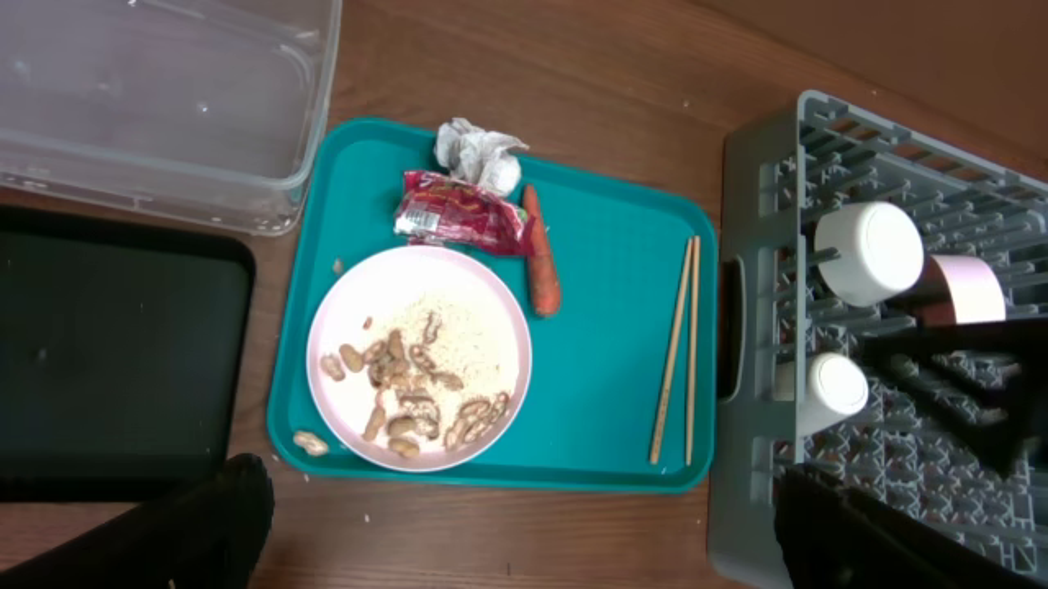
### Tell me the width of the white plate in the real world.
It measures about 18.6 cm.

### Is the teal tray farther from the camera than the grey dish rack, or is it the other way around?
The grey dish rack is deeper.

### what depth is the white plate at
I'd say 45.0 cm.

